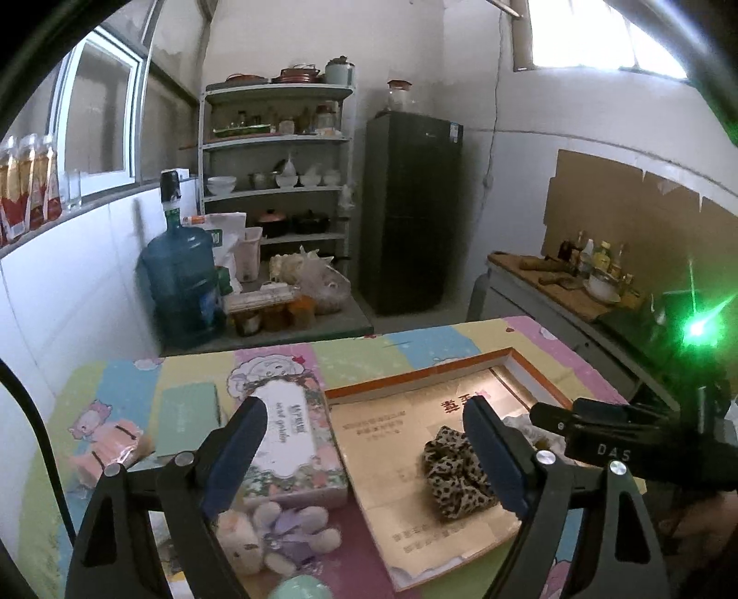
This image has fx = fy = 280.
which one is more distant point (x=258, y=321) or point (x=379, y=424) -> Point (x=258, y=321).
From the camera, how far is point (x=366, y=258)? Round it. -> ~211cm.
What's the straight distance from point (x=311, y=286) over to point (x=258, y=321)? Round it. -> ~24cm.
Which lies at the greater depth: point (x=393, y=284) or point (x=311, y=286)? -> Point (x=393, y=284).
